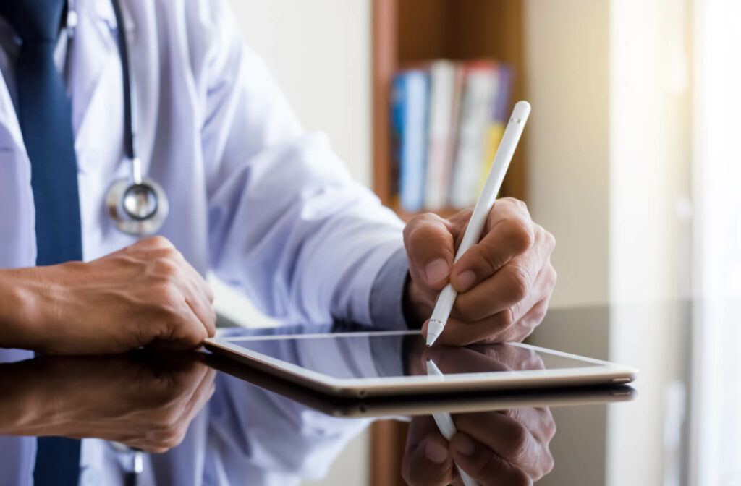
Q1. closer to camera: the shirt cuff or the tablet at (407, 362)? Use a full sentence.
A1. Of the shirt cuff and the tablet at (407, 362), the shallower in depth is the tablet.

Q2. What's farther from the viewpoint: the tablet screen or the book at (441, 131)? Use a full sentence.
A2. Between the tablet screen and the book at (441, 131), the greater distance from the camera belongs to the book.

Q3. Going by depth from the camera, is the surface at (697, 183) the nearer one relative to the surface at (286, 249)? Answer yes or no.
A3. No.

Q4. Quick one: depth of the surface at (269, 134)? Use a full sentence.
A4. The distance between the lens and the surface at (269, 134) is 117.6 centimetres.

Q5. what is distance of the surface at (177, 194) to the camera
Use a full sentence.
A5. Measured from the camera, the surface at (177, 194) is 111.0 centimetres away.

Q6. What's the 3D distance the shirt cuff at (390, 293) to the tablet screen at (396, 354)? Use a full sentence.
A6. The actual distance between the shirt cuff at (390, 293) and the tablet screen at (396, 354) is close to 23.0 centimetres.

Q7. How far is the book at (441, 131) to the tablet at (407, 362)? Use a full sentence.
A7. The actual distance between the book at (441, 131) and the tablet at (407, 362) is close to 114.0 centimetres.

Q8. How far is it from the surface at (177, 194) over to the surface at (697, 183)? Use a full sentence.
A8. The 3D distance between the surface at (177, 194) and the surface at (697, 183) comes to 105.5 centimetres.

